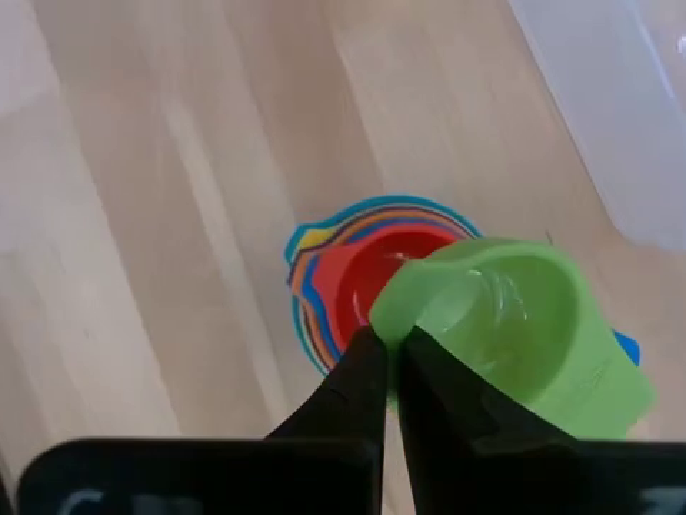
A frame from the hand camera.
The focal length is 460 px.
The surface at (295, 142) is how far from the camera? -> 9.5 inches.
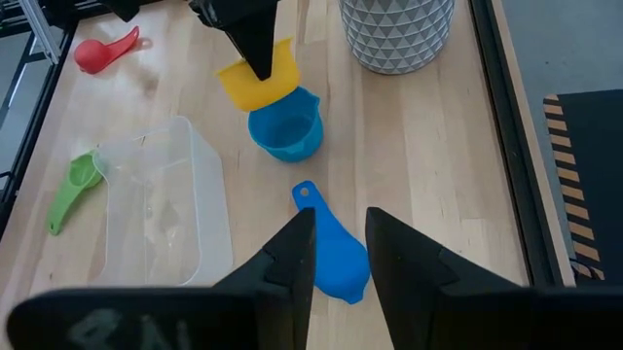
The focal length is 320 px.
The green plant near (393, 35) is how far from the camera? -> 13.5 inches.
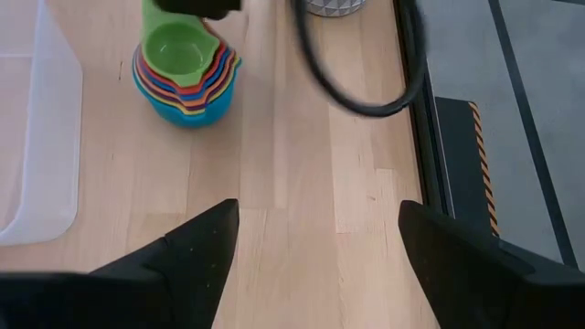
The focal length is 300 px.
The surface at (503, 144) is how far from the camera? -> 55.1 inches.
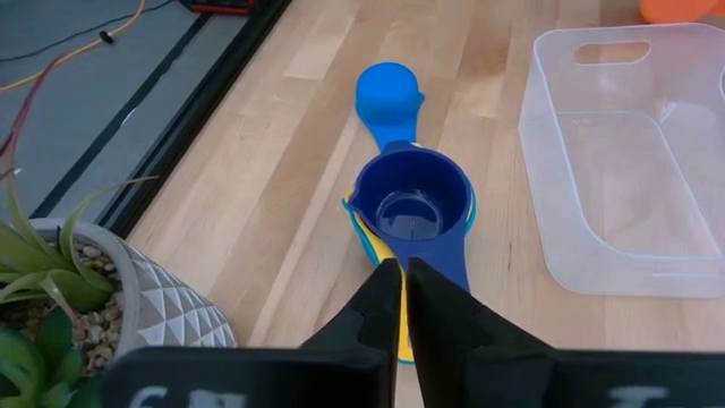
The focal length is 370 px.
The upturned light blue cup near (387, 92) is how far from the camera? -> 13.6 inches.
